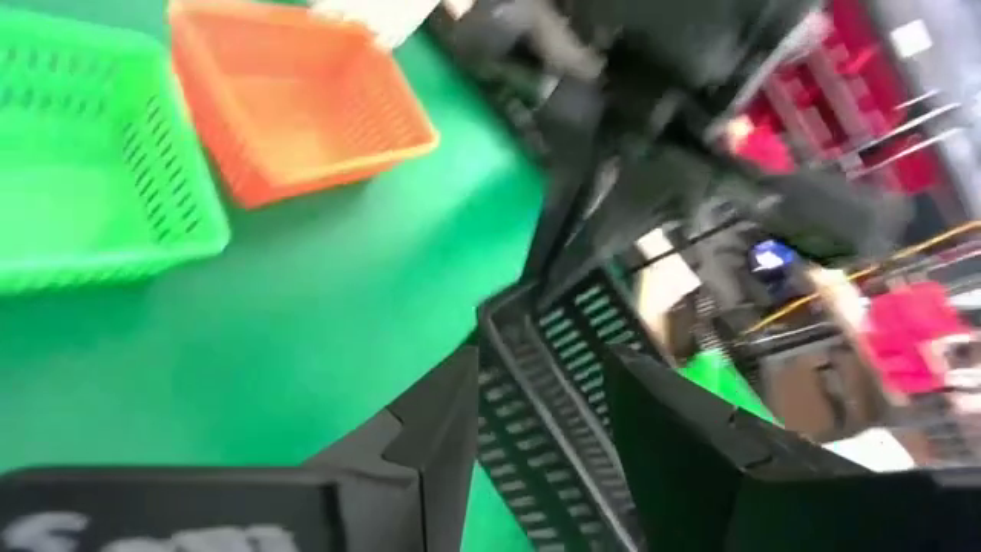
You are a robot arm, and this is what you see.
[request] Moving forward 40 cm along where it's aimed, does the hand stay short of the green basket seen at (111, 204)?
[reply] No
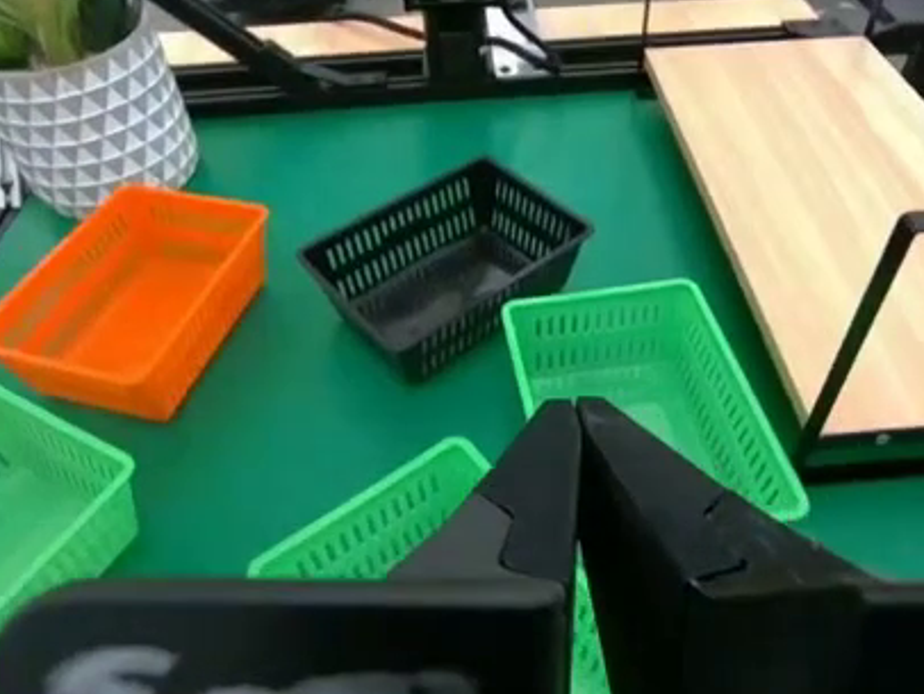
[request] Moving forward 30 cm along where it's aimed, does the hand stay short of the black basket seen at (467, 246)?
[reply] Yes
